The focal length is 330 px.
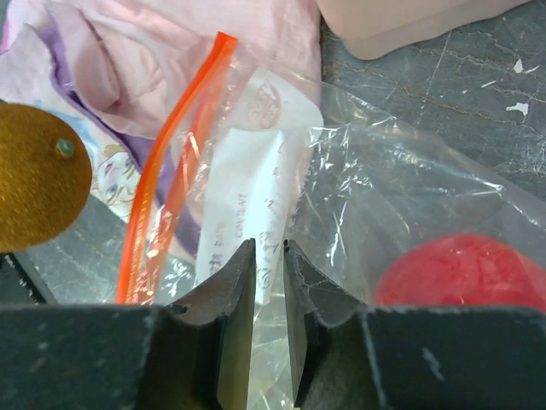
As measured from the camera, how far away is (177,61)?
0.225m

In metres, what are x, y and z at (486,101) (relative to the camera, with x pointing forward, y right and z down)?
(0.197, 0.128, -0.063)

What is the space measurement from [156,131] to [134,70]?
5.2 centimetres

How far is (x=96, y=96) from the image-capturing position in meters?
0.273

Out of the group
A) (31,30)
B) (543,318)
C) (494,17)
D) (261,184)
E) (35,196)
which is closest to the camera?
(543,318)

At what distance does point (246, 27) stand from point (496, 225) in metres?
0.193

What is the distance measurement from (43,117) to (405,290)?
16.8 cm

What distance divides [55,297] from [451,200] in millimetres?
348

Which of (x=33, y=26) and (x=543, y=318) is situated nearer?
(x=543, y=318)

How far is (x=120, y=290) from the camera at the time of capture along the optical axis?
0.614ft

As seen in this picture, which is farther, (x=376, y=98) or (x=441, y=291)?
(x=376, y=98)

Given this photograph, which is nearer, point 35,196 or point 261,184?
point 35,196

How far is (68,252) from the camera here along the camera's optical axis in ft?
1.030

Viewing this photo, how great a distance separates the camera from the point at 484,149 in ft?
0.642

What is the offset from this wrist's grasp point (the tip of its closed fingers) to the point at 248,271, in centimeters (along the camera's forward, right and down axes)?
(-4.0, -0.6, 0.4)

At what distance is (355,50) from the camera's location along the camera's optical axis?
210mm

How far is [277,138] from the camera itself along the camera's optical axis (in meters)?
0.174

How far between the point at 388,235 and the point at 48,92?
0.300 meters

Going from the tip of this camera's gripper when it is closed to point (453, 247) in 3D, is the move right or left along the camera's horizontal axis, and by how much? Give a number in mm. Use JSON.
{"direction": "right", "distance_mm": 83}

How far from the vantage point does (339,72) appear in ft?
0.764

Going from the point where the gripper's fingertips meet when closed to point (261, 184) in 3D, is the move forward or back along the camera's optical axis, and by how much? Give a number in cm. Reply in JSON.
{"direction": "forward", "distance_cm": 2.2}

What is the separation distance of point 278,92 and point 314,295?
0.473 ft

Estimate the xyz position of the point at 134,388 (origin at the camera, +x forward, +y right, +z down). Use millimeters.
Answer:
(30, -12, 16)

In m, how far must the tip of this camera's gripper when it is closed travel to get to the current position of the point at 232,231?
0.031

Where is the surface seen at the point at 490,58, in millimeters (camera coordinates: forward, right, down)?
(199, 132, -89)

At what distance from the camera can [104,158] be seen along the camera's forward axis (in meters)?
0.296

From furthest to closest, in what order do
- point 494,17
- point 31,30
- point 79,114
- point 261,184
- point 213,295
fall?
1. point 31,30
2. point 79,114
3. point 494,17
4. point 261,184
5. point 213,295
